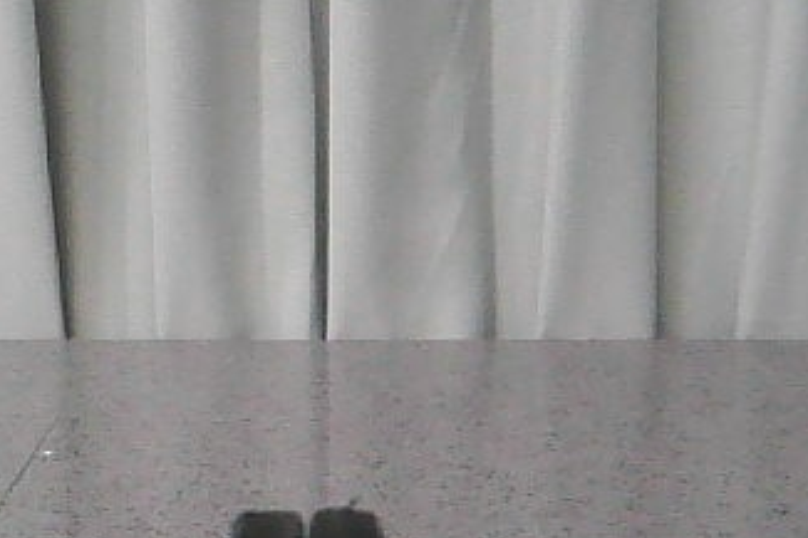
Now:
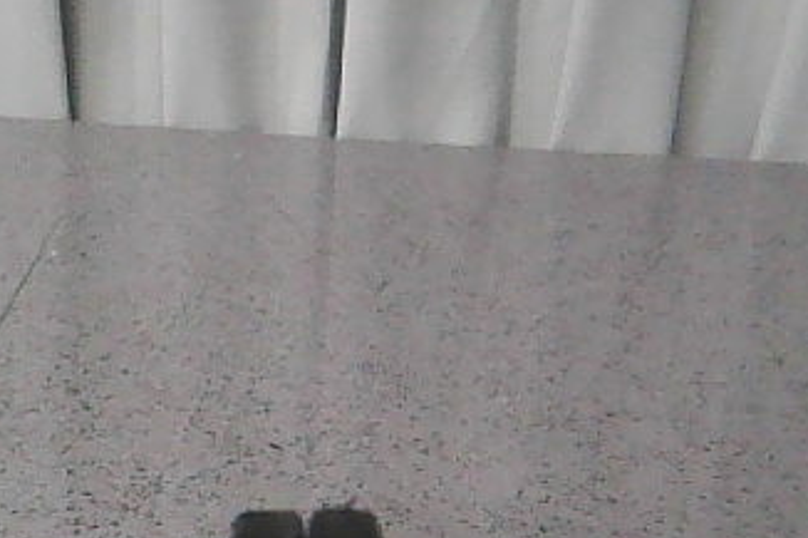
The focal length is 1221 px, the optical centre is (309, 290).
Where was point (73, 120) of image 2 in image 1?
[67, 338]
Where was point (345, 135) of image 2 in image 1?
[335, 336]
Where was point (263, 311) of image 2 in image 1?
[259, 491]
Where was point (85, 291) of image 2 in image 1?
[79, 484]
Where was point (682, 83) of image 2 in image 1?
[659, 268]
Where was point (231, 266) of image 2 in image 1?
[226, 454]
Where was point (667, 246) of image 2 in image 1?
[661, 416]
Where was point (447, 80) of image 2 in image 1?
[430, 278]
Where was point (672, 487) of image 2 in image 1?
out of view
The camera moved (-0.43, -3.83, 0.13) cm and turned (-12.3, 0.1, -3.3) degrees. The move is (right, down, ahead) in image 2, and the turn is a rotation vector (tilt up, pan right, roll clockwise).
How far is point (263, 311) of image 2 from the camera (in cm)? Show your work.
Match in image 1: (259, 491)
Lens distortion: small
With the camera's turn undone = (259, 491) rotated by (12.3, -0.1, 3.3) degrees = (254, 224)
Parallax in y = 224 - 311 = -87 px
Pixels from centre = 224 - 290 = -66 px
Depth = (focal length * move down - pixels from centre * move ahead) / parallax = (1221 * (-3.83) - (-66) * 0.13) / (-87) = (-4676.43 - (-8.58)) / (-87) = -4667.85 / (-87) = 53.7 cm
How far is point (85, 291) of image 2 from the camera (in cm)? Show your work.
Match in image 1: (79, 484)
Lens distortion: small
With the camera's turn undone = (79, 484) rotated by (12.3, -0.1, 3.3) degrees = (76, 207)
Parallax in y = 207 - 291 = -84 px
Pixels from centre = 207 - 290 = -83 px
Depth = (focal length * move down - pixels from centre * move ahead) / parallax = (1221 * (-3.83) - (-83) * 0.13) / (-84) = (-4676.43 - (-10.79)) / (-84) = -4665.64 / (-84) = 55.5 cm
